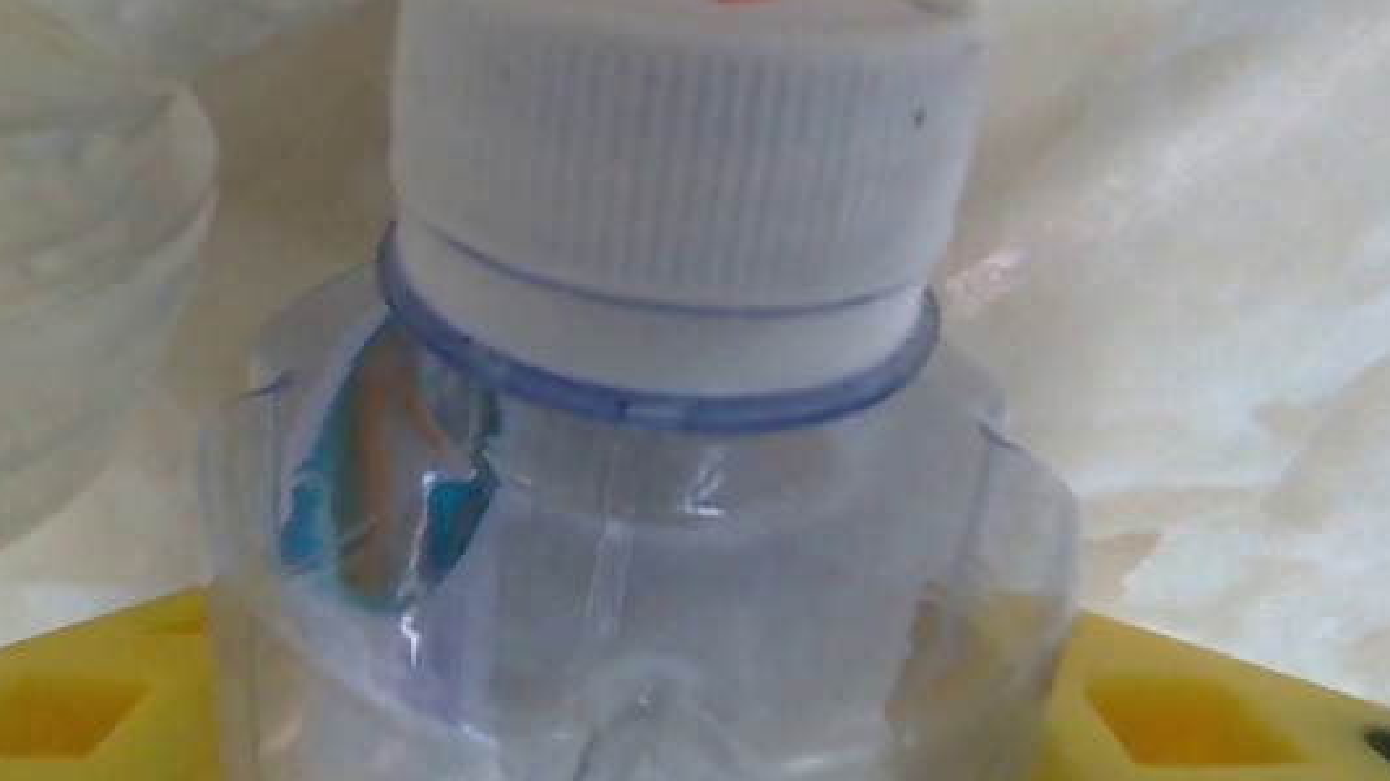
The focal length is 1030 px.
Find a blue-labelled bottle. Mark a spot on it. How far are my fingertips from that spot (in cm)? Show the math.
Where the fingertips would meet: pixel (605, 624), depth ~ 9.4 cm
Blue-labelled bottle: pixel (641, 553), depth ~ 7.8 cm
Ahead = object depth - fingertip depth = 7.8 - 9.4 = -1.6 cm
Right of the fingertips ~ 0.3 cm
Down from the fingertips ~ -1.1 cm
Straight-line distance = sqrt(ahead**2 + right**2 + down**2) = sqrt((-1.6)**2 + 0.3**2 + (-1.1)**2) = 2.0 cm
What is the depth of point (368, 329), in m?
0.091
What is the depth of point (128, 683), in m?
0.071
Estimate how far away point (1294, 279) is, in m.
0.097
